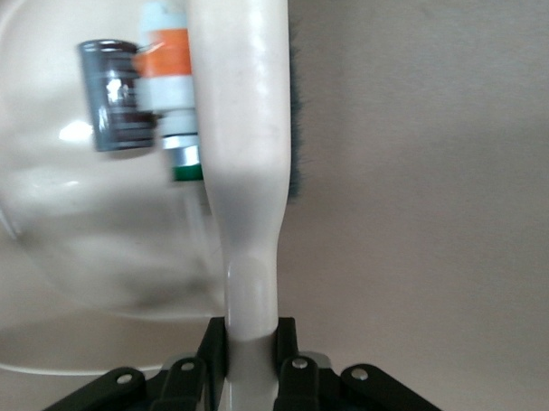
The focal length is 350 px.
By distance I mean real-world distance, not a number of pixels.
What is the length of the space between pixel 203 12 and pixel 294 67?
59 mm

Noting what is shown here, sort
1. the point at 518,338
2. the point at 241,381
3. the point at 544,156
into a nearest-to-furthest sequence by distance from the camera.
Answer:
the point at 241,381 < the point at 544,156 < the point at 518,338

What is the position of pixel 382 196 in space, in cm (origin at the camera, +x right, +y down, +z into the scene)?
(5.6, -0.5, 18.2)

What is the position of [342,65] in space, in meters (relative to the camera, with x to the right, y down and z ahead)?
(0.033, -0.068, 0.171)

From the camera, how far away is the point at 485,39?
161mm

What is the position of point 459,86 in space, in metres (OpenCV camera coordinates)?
(0.088, -0.057, 0.166)

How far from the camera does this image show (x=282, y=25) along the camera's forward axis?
5.28 inches

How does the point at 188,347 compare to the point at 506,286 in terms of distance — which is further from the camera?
the point at 188,347

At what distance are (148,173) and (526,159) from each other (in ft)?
0.62

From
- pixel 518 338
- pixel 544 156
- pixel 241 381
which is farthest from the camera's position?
pixel 518 338

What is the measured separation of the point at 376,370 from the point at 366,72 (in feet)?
0.43

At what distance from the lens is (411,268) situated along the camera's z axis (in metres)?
0.19

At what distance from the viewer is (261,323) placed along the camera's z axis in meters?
0.14

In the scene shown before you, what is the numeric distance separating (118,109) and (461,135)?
171 mm

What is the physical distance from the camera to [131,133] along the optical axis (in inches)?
7.10

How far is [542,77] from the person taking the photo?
0.16m

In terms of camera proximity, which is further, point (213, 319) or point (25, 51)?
point (25, 51)

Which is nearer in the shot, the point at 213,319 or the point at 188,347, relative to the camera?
the point at 213,319

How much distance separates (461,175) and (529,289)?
0.236 feet

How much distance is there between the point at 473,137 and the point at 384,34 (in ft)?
0.22

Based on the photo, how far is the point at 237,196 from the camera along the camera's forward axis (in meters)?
0.14

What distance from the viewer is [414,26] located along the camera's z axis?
0.536ft

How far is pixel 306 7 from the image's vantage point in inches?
6.59
